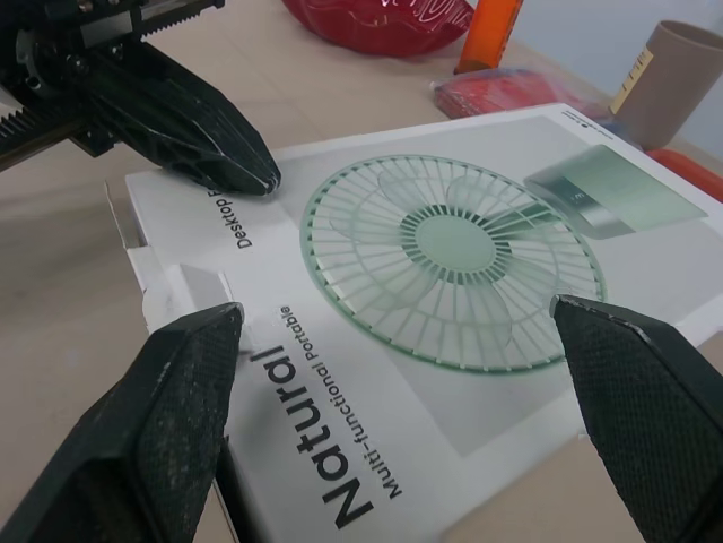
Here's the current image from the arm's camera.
In camera coordinates, the spot at pixel (569, 329) has a depth of 9.6 cm.
The picture puts the spot at pixel (235, 493) at a depth of 9.9 cm.
Of the two, the spot at pixel (103, 48) and the spot at pixel (678, 479), the one nearest the camera is the spot at pixel (678, 479).
The actual distance between the spot at pixel (103, 48) and the spot at pixel (451, 261) is close to 14.1 cm.
